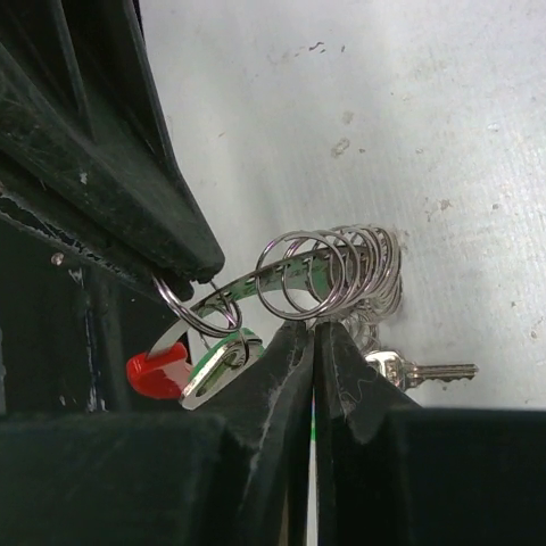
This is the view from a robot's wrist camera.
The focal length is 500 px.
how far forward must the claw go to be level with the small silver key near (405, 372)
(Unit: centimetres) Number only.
3.1
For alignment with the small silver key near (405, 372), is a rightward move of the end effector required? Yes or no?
yes
